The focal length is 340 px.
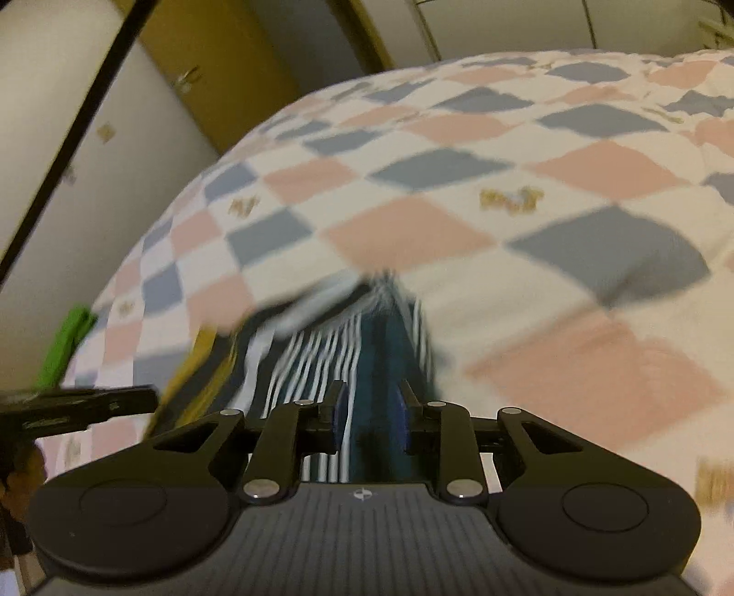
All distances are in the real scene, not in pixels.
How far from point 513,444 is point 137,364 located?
0.547m

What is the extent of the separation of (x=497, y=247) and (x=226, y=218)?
0.502m

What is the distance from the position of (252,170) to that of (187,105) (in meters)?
1.508

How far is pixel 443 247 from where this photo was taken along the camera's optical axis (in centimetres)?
33.8

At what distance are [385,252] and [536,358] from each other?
19.7 cm

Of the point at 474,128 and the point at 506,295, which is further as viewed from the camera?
the point at 474,128

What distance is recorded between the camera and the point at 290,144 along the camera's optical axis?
2.271ft

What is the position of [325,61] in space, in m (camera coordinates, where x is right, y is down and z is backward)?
(-0.392, -2.549, -2.833)

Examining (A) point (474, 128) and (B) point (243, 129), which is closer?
(A) point (474, 128)

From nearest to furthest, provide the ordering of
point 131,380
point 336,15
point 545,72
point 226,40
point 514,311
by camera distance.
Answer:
point 514,311 → point 131,380 → point 545,72 → point 226,40 → point 336,15

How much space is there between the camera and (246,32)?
167.9 cm

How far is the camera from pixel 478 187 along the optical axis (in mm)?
374

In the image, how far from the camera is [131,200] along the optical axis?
1.512 metres

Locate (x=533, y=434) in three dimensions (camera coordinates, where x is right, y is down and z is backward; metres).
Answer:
(0.043, 0.032, -0.076)

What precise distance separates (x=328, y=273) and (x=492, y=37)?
1757 mm

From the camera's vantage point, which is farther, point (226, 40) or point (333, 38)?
point (333, 38)

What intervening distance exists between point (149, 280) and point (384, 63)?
1.842 metres

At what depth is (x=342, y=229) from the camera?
427 millimetres

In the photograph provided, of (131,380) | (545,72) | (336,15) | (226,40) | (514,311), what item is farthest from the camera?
(336,15)

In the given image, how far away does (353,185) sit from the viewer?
0.491 m

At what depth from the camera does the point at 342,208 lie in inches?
18.14

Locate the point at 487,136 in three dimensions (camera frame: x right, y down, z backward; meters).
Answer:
(0.185, -0.259, -0.443)

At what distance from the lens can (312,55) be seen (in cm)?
280.6
